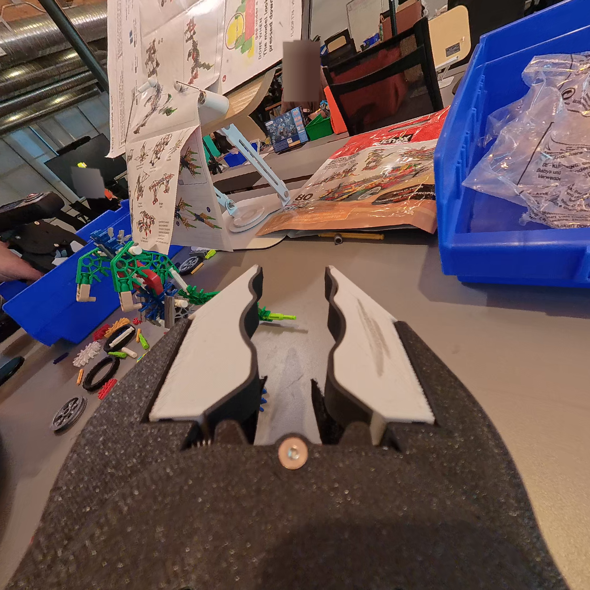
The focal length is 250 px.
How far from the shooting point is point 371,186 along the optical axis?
0.340m

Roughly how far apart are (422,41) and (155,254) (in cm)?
121.4

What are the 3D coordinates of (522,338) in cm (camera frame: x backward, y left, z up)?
(-15.0, -13.8, -2.7)

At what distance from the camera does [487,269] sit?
0.154 metres

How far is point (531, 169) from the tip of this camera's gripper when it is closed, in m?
0.175

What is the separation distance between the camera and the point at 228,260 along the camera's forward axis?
0.382 m

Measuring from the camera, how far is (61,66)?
162.73 inches

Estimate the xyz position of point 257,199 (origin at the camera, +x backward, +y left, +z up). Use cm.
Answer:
(-50.0, 7.5, 19.3)

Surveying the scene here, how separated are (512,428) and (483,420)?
9.5cm

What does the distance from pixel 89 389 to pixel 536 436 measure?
395 millimetres

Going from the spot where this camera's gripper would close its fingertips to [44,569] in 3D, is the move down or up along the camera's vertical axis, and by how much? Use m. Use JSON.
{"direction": "down", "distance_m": 0.059}

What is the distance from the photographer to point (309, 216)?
329mm

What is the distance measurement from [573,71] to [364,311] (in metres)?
0.275

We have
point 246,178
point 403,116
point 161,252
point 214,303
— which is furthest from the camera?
point 403,116

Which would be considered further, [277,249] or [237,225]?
[237,225]

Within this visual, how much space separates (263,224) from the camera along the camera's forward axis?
41.0 cm

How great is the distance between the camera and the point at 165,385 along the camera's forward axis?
0.227 feet

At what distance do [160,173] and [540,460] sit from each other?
14.74 inches

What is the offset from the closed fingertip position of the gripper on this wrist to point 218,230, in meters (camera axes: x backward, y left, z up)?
(-0.175, 0.101, 0.071)

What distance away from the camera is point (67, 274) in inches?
14.16

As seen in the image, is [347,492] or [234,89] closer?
[347,492]

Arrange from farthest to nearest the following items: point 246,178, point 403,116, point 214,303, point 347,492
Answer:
1. point 403,116
2. point 246,178
3. point 214,303
4. point 347,492

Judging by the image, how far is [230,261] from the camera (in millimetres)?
377

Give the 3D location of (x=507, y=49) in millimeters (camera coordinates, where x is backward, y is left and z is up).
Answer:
(-265, -227, 263)

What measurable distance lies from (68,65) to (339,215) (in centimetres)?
671.2

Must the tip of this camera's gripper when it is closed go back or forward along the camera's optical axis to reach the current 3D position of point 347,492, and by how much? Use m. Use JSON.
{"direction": "back", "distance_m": 0.107}

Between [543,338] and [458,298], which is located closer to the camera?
[543,338]
